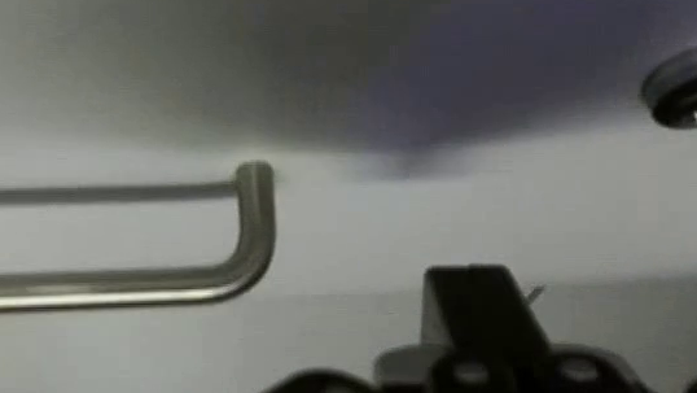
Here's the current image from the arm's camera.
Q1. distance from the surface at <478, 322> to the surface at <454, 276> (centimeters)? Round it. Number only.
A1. 2

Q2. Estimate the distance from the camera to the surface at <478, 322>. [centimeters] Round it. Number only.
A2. 14

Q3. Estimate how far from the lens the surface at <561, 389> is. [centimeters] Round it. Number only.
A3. 12

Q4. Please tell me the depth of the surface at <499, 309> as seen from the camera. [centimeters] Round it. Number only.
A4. 15

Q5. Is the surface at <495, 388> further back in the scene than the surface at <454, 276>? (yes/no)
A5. No.

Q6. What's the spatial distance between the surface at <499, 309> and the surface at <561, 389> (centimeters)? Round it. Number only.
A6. 3

